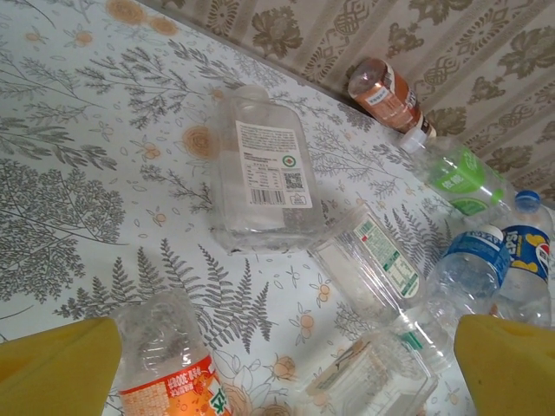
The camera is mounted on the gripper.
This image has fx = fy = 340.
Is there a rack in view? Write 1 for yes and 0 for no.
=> 0
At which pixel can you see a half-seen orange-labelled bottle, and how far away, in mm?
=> 169,373, 191mm
